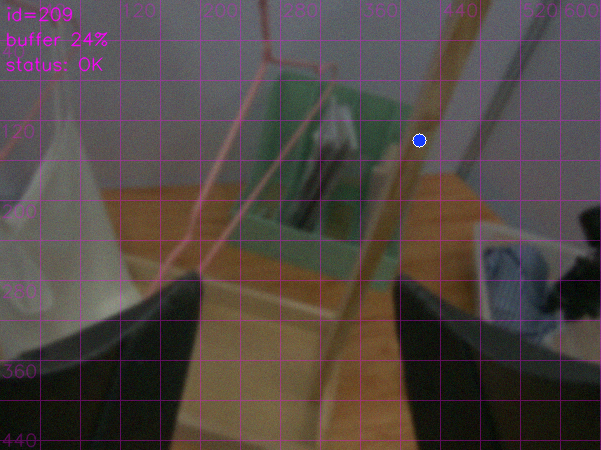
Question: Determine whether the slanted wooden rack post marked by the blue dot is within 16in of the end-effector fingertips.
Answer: Yes

